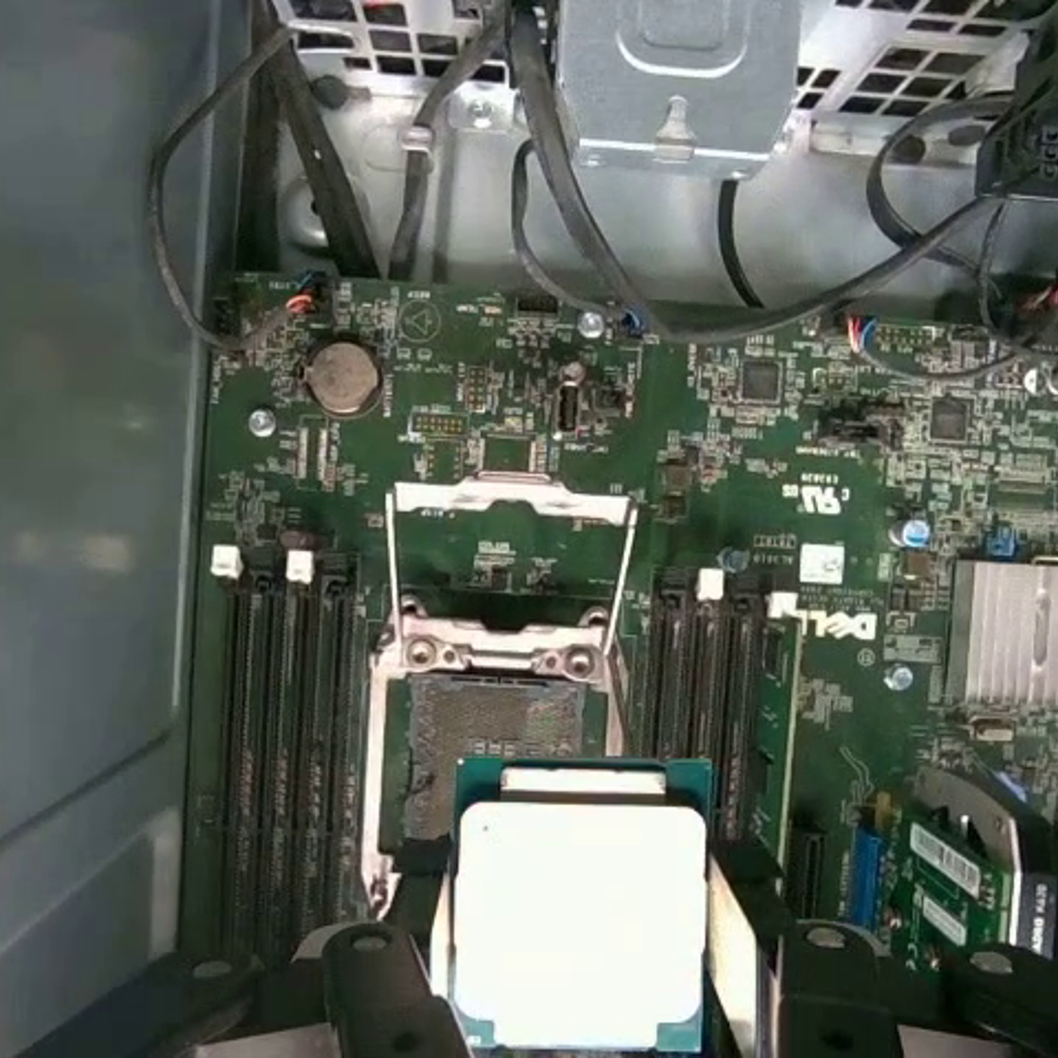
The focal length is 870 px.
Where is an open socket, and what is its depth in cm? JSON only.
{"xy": [494, 730], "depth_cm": 25.9}
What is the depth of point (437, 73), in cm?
26.0
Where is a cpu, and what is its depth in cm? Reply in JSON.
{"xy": [569, 913], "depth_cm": 14.4}
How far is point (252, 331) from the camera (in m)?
0.243
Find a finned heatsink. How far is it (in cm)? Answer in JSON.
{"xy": [1032, 635], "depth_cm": 25.6}
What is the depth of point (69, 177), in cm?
17.6
